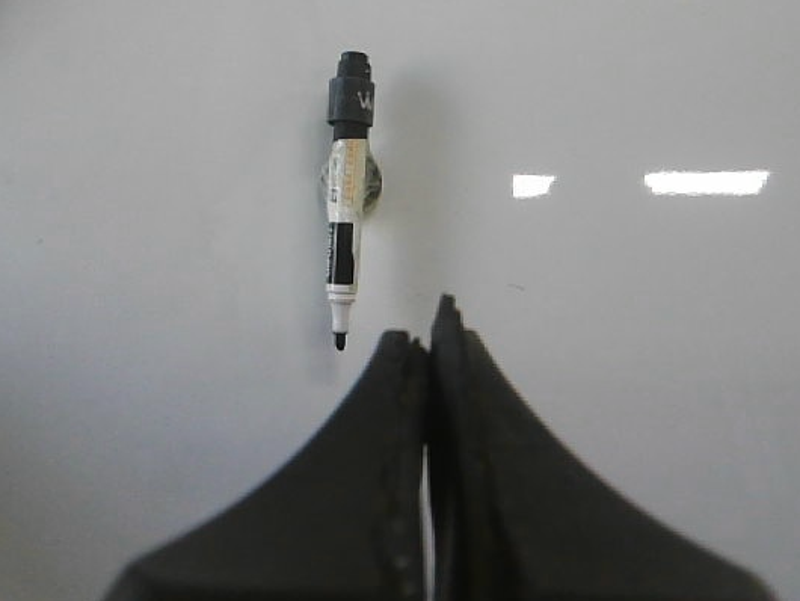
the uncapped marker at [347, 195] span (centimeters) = 13
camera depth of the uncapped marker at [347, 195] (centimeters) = 34
